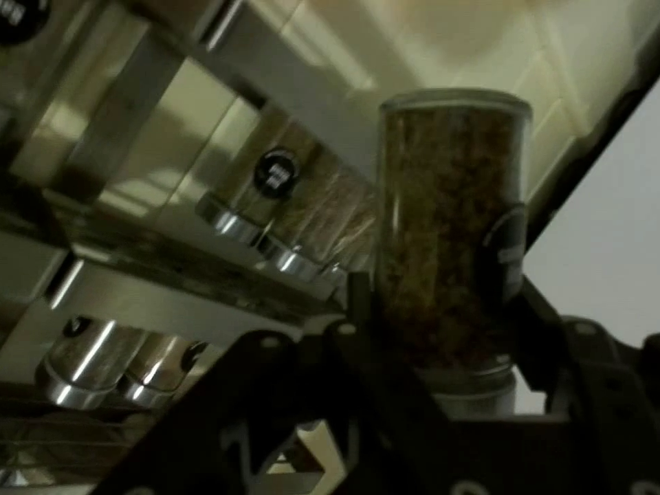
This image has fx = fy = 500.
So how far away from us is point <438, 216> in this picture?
Measured from the camera, point <438, 216> is 13.4 cm away.
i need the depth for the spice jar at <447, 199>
The range from the camera to the spice jar at <447, 199> is 13.3 cm.
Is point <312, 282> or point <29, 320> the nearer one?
For point <312, 282> versus point <29, 320>, closer to the camera is point <29, 320>.
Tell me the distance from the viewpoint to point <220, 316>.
Point <220, 316> has a depth from the camera of 29.2 cm.
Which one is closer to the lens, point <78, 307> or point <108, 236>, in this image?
Of the two, point <78, 307> and point <108, 236>, the one nearest the camera is point <78, 307>.
